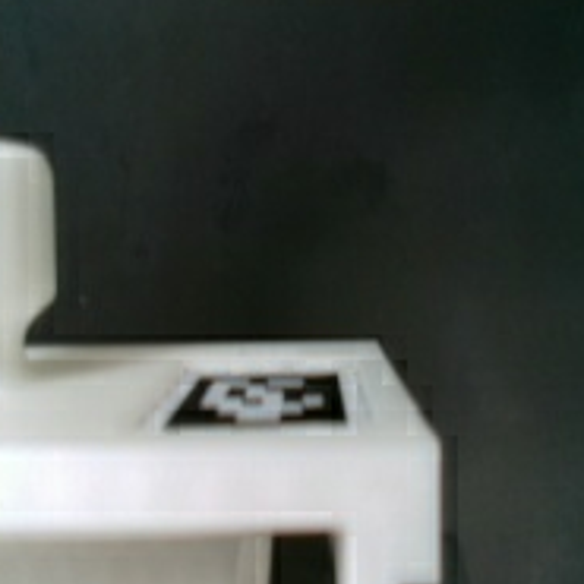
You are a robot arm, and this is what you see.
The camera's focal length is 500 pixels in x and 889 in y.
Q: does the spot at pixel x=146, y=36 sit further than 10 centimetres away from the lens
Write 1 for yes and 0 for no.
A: 1
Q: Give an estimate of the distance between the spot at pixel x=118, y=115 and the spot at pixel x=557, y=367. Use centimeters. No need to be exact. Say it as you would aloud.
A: twelve centimetres
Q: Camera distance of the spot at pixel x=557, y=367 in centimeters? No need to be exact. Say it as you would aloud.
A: thirteen centimetres
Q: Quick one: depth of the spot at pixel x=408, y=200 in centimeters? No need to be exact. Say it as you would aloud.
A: twelve centimetres
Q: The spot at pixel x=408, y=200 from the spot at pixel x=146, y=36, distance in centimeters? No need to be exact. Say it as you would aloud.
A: seven centimetres
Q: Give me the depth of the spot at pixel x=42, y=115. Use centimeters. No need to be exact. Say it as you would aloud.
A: thirteen centimetres
